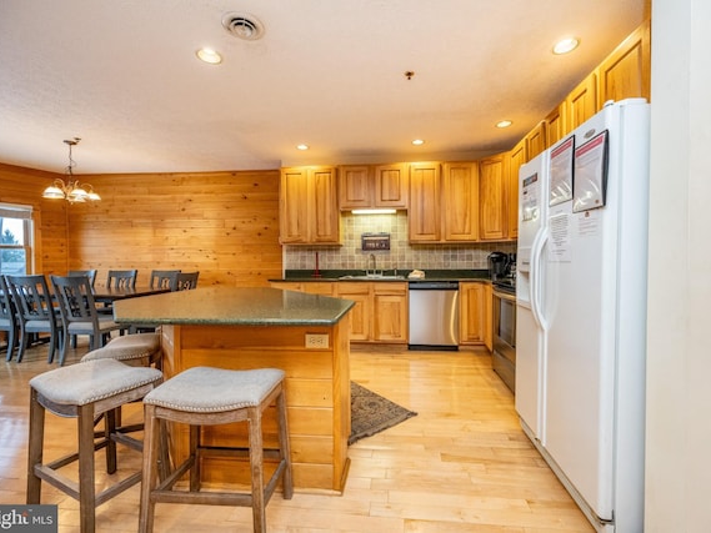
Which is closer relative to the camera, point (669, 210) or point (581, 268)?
point (669, 210)

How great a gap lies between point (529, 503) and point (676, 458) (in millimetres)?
686

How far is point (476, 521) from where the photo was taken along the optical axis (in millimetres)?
1376

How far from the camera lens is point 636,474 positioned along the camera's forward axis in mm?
1193

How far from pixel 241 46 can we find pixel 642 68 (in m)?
2.29

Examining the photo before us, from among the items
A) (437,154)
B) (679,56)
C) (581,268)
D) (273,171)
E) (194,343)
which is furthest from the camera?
(273,171)

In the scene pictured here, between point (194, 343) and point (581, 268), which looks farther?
point (194, 343)

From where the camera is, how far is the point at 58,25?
77.5 inches

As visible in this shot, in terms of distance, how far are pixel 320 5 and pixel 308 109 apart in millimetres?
1273

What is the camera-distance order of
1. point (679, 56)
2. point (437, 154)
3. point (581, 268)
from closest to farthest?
point (679, 56) < point (581, 268) < point (437, 154)

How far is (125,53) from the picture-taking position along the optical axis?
2205 millimetres

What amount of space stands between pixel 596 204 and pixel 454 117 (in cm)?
224

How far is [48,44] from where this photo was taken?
7.02 ft

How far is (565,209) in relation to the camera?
1.48 meters

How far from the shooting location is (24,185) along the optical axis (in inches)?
200

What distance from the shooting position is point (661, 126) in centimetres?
107

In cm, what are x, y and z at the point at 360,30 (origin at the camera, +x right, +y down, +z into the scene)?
(4, -139, 193)

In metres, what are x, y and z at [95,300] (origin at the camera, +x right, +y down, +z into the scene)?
(-2.65, 0.34, 3.49)

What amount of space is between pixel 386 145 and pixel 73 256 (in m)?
5.44

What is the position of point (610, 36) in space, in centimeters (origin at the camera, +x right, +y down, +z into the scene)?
(155, -139, 190)

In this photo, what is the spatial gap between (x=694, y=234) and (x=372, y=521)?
5.26 ft

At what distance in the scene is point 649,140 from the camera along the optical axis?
45.6 inches

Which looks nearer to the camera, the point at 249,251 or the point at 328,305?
the point at 328,305
